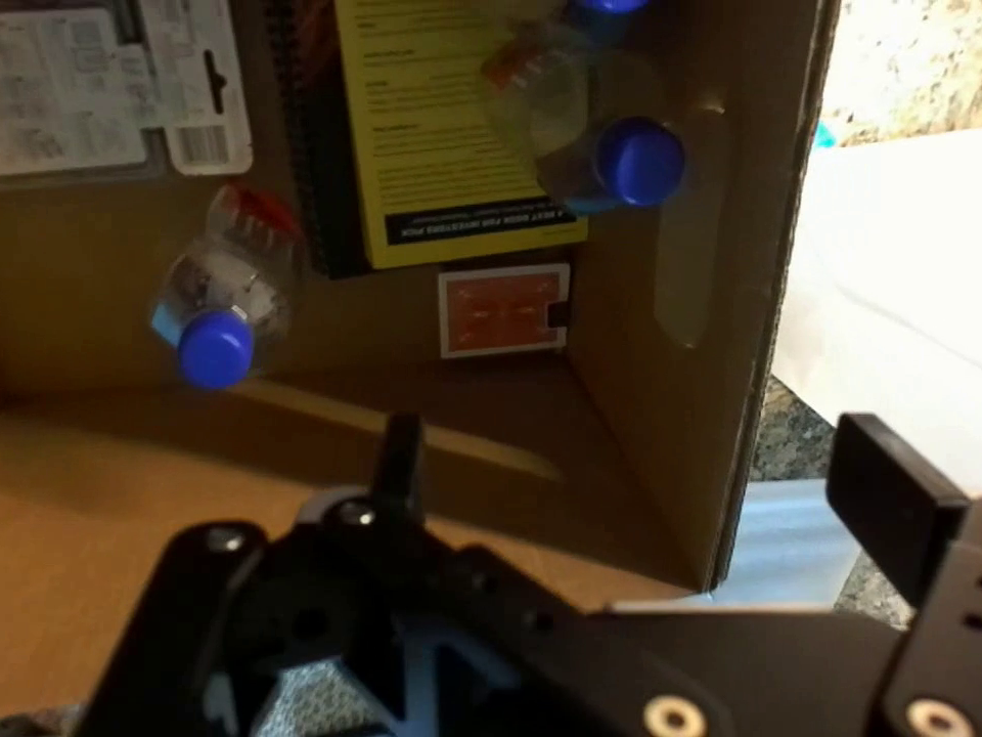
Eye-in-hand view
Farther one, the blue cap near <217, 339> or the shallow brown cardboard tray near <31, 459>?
shallow brown cardboard tray

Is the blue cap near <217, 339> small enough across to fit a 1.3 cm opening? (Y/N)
N

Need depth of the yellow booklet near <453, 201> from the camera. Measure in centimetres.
45.7

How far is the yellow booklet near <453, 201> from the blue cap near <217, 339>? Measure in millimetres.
188

